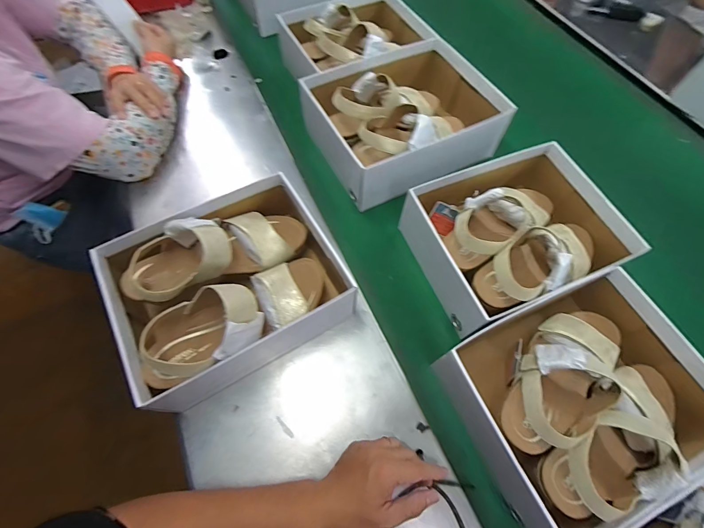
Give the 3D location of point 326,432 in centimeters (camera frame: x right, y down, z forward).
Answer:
(-3.3, 22.0, 43.8)

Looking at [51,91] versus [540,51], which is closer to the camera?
[51,91]

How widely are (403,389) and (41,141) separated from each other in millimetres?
618

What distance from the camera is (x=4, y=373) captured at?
47.87 inches

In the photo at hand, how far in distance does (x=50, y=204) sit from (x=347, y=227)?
0.576 metres

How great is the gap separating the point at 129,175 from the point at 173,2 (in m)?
0.565

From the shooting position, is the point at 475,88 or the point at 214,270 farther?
the point at 475,88

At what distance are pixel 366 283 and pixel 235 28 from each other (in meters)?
0.744

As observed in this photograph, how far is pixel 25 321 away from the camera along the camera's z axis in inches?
47.80

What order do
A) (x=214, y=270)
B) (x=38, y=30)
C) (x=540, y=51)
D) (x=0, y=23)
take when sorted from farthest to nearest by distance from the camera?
(x=540, y=51)
(x=38, y=30)
(x=0, y=23)
(x=214, y=270)

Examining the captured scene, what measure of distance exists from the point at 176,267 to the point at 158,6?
0.791 m

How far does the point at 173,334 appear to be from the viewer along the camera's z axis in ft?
1.303

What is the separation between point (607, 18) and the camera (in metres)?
0.913

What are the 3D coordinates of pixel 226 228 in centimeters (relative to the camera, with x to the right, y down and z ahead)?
(-18.6, -5.2, 49.9)

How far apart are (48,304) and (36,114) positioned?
1.101 metres

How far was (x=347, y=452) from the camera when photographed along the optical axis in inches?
15.11

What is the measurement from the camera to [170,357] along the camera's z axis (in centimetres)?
39.7

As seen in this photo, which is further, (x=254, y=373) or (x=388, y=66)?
(x=388, y=66)

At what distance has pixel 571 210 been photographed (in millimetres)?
551

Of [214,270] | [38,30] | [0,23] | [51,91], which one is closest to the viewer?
[214,270]

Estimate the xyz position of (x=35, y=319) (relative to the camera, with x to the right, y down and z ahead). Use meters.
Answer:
(-1.147, 0.200, 1.218)

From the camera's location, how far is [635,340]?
456 mm

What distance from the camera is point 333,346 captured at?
486 millimetres
